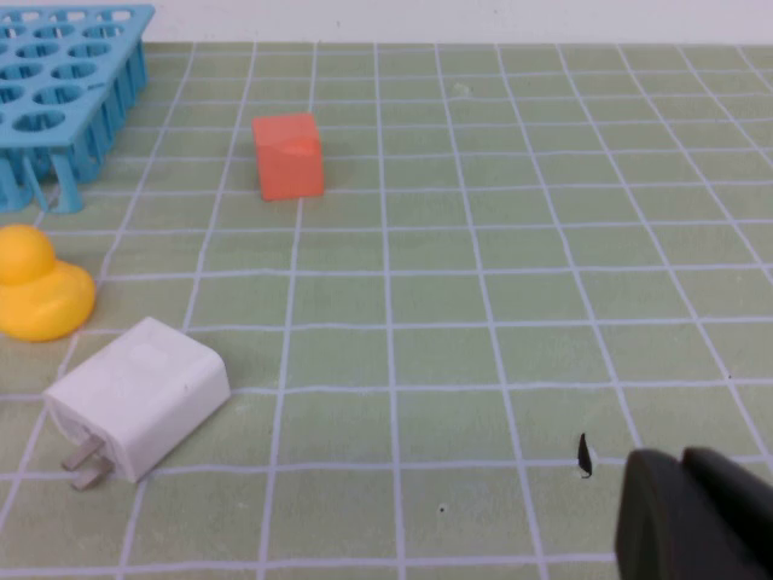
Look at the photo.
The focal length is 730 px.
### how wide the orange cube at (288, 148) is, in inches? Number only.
1.4

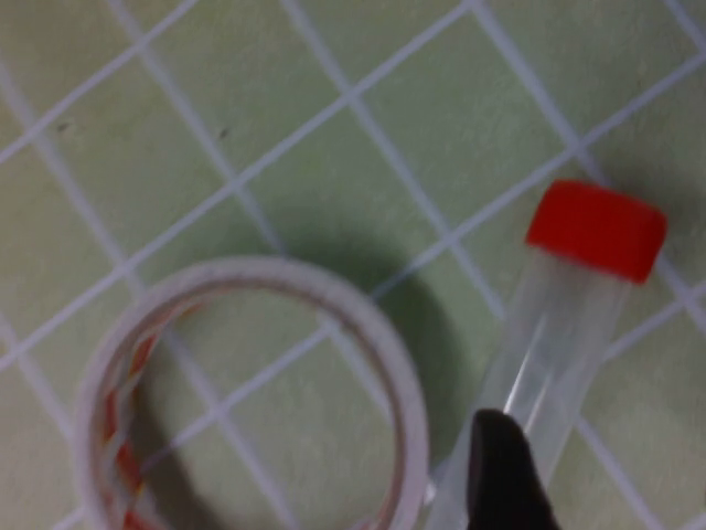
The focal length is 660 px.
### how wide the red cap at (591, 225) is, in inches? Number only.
0.7

